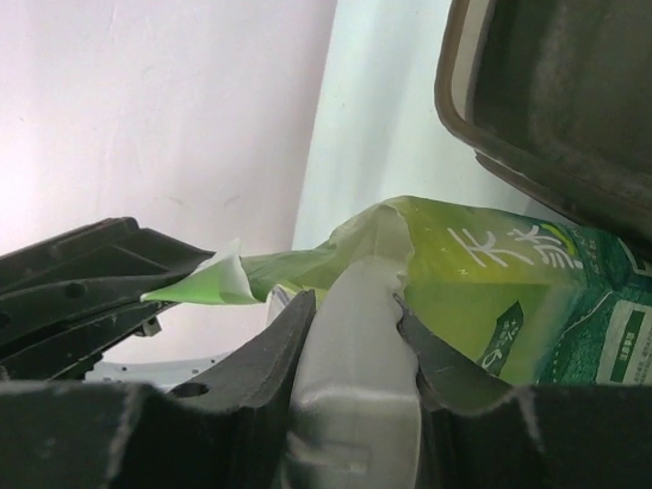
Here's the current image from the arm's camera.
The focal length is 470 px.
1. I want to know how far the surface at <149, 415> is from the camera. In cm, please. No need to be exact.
4
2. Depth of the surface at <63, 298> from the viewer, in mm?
235
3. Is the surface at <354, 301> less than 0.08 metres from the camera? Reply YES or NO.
NO
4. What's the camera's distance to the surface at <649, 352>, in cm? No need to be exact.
23
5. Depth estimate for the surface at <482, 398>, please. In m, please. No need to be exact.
0.07
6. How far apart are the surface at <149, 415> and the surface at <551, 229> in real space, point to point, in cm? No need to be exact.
23
